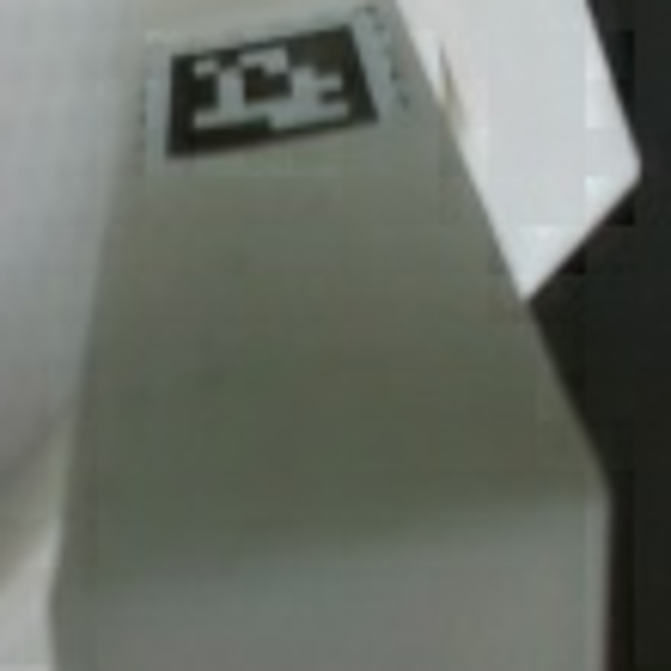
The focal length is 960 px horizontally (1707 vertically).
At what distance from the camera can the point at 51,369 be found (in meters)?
0.19

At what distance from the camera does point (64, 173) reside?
18.1 centimetres

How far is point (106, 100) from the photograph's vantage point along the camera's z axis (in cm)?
17.8

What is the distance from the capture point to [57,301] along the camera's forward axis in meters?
0.19

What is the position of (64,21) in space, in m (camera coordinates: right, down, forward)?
(-0.050, -0.033, 0.174)

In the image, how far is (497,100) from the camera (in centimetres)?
15.9

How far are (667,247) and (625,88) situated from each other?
0.073 feet

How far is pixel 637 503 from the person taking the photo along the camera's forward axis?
0.701ft

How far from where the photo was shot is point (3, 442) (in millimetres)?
195

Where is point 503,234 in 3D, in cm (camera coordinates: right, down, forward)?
(2.8, -1.0, 16.5)

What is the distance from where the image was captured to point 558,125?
16.1cm

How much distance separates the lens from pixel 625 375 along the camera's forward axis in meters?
0.20

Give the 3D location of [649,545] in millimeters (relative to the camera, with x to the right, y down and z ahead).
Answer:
(68, 25, 217)

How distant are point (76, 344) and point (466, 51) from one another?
0.09m
